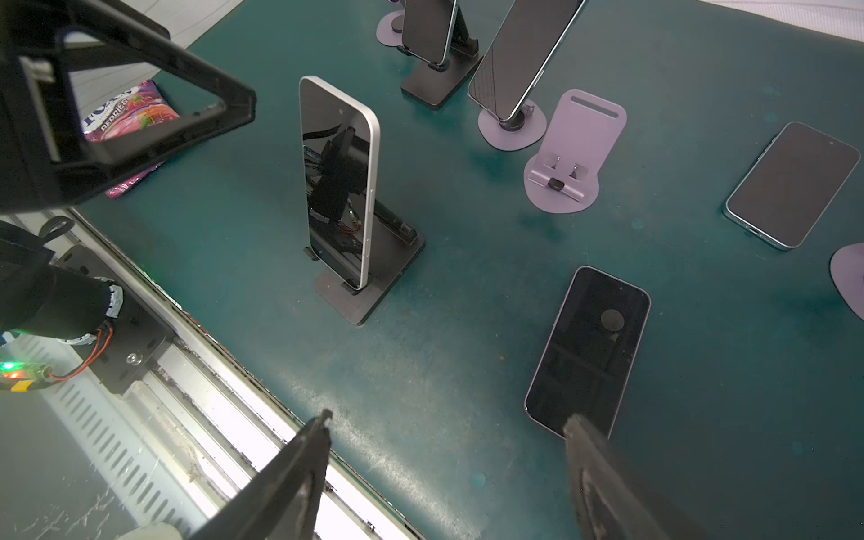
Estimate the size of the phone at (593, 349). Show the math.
True size ≈ 14.7 cm
Edge pixels: (560, 436), (620, 279)
Size in the image = √((620 - 560)² + (436 - 279)²) = 168 px
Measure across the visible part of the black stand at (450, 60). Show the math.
True size ≈ 10.9 cm
Edge pixels: (420, 101), (469, 35)
Size in the image = √((469 - 420)² + (101 - 35)²) = 82 px
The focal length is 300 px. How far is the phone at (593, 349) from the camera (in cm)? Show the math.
Distance = focal length × true size / size in the image = 300 × 14.7 / 168 = 26.2 cm
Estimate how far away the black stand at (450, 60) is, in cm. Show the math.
Distance = focal length × true size / size in the image = 300 × 10.9 / 82 = 39.9 cm
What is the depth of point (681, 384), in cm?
26.6
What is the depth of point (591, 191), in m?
0.34
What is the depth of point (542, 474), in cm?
25.1
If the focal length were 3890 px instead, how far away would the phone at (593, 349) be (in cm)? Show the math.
Distance = focal length × true size / size in the image = 3890 × 14.7 / 168 = 340.4 cm
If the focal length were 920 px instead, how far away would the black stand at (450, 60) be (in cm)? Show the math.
Distance = focal length × true size / size in the image = 920 × 10.9 / 82 = 122.3 cm
